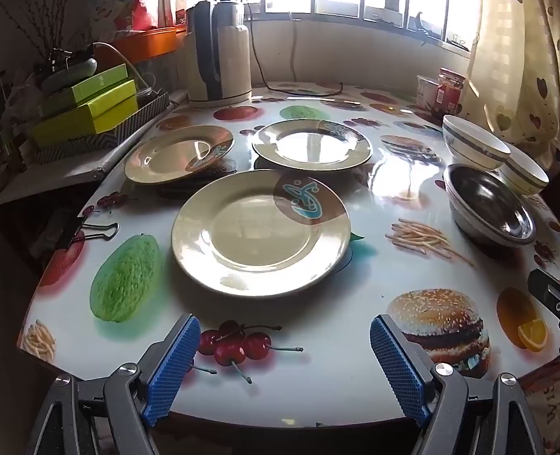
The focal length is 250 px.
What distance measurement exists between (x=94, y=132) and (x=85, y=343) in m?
0.410

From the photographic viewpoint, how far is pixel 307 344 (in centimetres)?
14.4

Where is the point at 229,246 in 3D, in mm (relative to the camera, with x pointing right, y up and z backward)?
(-40, -15, -198)

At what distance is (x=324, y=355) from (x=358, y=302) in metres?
0.046

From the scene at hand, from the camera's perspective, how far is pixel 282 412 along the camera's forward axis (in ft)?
0.373

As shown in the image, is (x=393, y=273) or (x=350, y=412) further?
(x=393, y=273)

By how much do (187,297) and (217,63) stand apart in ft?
1.466

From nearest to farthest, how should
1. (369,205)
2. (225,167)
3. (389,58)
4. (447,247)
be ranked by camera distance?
(447,247)
(369,205)
(225,167)
(389,58)

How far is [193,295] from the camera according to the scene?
17.0 cm

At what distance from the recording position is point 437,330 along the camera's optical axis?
14.3cm

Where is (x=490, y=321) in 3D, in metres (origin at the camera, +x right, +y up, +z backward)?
(0.173, -0.072, -0.141)

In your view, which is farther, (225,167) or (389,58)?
(389,58)

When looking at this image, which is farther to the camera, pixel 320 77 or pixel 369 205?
pixel 320 77

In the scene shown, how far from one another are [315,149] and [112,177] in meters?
0.282

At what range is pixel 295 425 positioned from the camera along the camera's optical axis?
0.354 feet

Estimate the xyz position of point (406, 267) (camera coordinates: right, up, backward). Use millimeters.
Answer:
(102, -31, -184)

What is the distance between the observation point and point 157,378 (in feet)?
0.211

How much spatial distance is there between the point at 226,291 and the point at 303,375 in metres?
0.072

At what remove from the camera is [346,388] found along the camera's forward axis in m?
0.122

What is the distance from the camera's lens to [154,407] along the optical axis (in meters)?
0.057

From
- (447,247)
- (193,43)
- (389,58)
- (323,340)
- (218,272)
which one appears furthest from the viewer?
(389,58)

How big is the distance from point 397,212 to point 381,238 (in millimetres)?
46

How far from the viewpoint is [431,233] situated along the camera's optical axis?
0.693 feet
